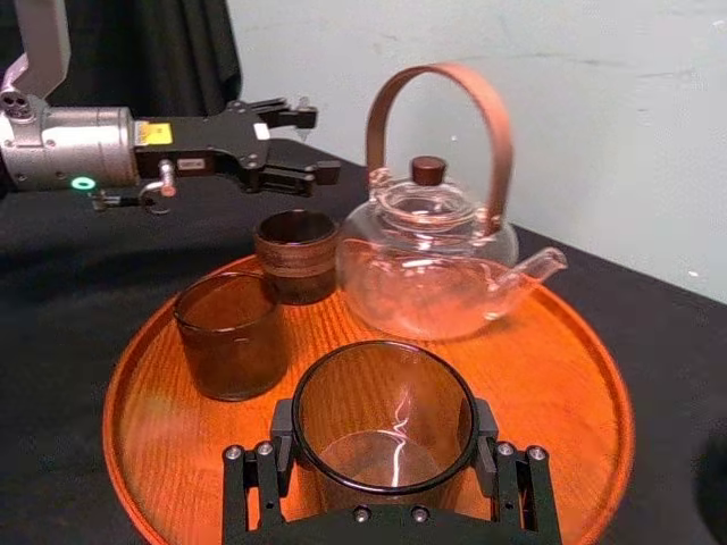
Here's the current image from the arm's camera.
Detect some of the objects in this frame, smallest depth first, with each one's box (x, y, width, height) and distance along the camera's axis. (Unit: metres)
1. round wooden tray: [102, 287, 532, 258]; 0.305 m
2. glass teapot: [336, 64, 231, 275]; 0.313 m

